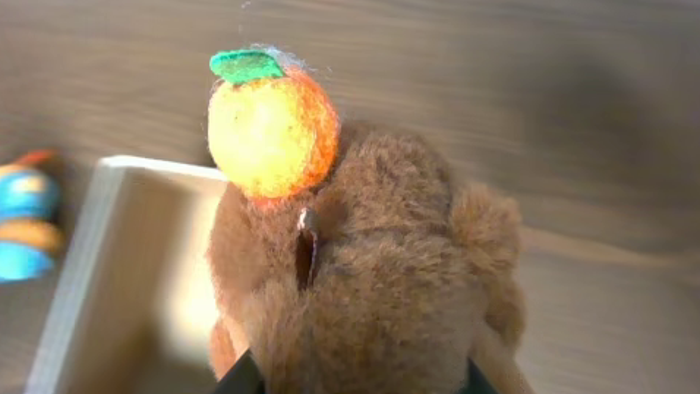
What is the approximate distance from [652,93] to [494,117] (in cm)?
12.0

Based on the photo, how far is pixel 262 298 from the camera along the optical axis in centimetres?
7.8

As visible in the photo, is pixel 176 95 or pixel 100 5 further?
pixel 100 5

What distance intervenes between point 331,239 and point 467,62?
0.35 m

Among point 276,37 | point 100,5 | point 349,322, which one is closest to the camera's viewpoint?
point 349,322

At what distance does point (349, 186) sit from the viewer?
8.4 cm

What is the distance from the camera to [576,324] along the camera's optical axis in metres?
0.34

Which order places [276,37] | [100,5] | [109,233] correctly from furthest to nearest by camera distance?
[100,5] > [276,37] > [109,233]

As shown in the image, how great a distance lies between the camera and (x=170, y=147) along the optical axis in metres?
0.43

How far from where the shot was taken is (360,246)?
78 mm

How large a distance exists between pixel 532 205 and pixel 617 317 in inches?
3.77

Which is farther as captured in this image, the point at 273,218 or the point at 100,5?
the point at 100,5

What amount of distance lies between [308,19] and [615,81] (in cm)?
26.6

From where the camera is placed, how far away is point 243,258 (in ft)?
0.28

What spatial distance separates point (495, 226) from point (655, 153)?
338mm

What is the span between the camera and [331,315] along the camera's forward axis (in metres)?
0.07

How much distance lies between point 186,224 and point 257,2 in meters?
0.22

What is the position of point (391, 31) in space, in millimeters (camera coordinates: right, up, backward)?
(37, 146, -416)

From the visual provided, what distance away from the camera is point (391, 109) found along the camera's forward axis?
1.312 feet

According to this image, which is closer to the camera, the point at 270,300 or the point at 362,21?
the point at 270,300

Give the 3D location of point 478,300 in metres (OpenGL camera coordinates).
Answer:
(0.021, -0.017, -0.079)

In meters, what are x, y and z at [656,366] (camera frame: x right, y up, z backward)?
(0.207, -0.115, -0.321)

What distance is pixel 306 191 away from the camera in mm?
84
